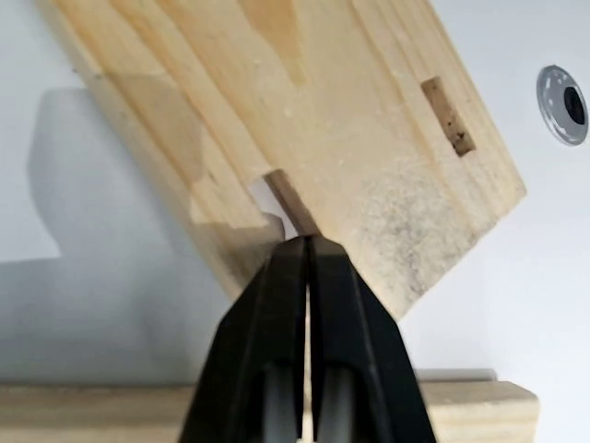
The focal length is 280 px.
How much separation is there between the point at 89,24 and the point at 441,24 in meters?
0.143

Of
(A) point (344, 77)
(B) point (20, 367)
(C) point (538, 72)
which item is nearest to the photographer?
(B) point (20, 367)

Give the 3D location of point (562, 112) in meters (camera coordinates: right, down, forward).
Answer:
(0.189, -0.088, 0.197)

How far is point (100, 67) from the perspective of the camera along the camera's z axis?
82mm

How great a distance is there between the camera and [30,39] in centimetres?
8.9

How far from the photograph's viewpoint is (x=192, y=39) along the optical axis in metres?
0.090

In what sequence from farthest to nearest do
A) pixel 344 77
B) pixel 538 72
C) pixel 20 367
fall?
pixel 538 72 → pixel 344 77 → pixel 20 367

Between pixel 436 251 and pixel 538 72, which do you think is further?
pixel 538 72

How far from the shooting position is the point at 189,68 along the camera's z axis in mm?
89

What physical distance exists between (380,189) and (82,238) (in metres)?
0.106

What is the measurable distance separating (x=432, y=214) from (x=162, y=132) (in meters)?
0.106

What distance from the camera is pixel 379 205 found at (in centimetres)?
11.0

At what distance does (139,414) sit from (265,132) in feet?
0.324

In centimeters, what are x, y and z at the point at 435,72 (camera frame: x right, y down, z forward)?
(6.2, -7.4, 12.7)

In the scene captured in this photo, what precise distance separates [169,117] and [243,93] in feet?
0.084

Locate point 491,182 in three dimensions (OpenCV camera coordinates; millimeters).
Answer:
(92, -25, 134)

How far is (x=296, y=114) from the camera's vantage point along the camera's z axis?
0.101 meters

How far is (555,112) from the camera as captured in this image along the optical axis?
0.194 m

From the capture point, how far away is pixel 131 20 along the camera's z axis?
0.085m

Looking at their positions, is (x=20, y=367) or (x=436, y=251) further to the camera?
(x=436, y=251)

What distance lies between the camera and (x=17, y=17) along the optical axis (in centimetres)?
8.8

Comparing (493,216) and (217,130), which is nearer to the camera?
(217,130)
